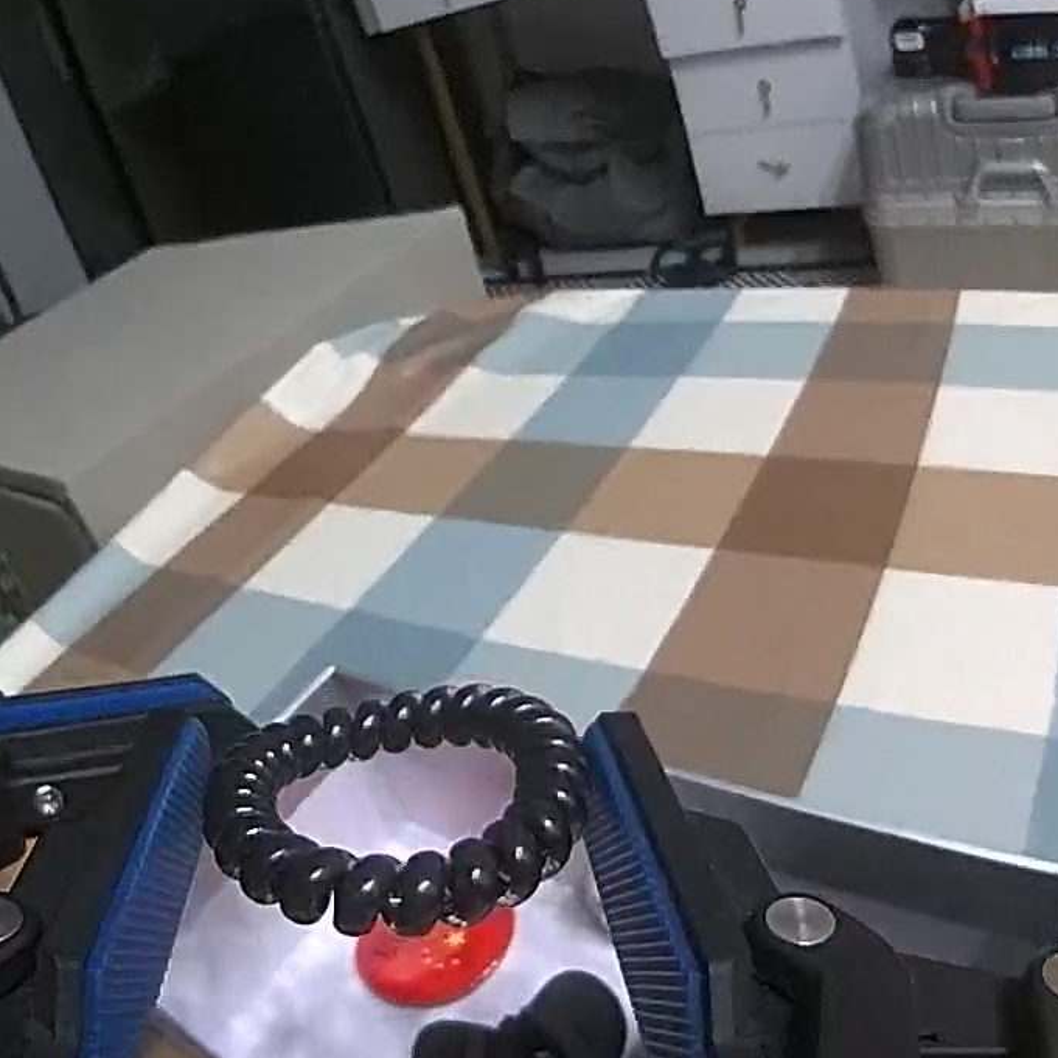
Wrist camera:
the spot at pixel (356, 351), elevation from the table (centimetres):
1.6
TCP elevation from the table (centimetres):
11.5
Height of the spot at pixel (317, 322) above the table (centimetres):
3.7
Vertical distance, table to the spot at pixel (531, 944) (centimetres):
0.0
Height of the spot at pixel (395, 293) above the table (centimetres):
2.4
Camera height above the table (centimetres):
20.6
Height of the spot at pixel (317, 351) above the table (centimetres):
2.4
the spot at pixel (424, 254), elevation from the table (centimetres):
3.4
